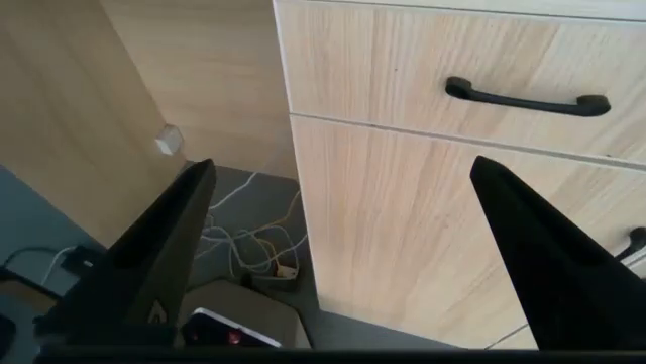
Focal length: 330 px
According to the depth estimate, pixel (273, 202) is 133 cm from the camera.
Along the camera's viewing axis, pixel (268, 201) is 133 cm out.
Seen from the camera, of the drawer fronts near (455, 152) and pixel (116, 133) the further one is pixel (116, 133).
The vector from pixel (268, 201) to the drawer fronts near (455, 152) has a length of 105 cm.
